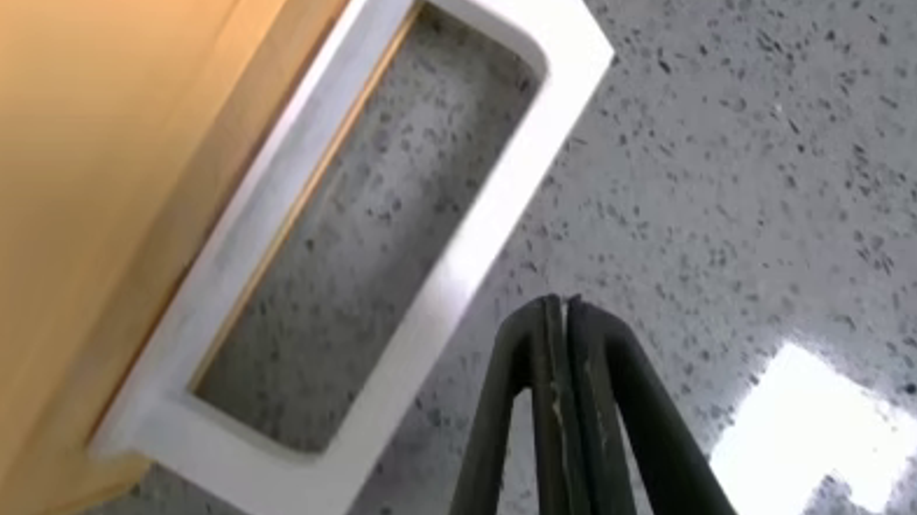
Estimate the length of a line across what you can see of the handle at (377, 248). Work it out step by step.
True size ≈ 5.6 cm
Edge pixels: (249, 173), (468, 302)
Size in pixels = √((468 − 249)² + (302 − 173)²) = 254 px
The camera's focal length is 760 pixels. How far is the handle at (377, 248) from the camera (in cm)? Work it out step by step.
Depth = focal length × true size ÷ size in pixels = 760 × 5.6 ÷ 254 = 16.8 cm
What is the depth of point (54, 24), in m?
0.145
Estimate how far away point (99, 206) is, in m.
0.144
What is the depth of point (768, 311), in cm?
22.2
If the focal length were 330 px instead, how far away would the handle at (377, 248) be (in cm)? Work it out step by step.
Depth = focal length × true size ÷ size in pixels = 330 × 5.6 ÷ 254 = 7.3 cm
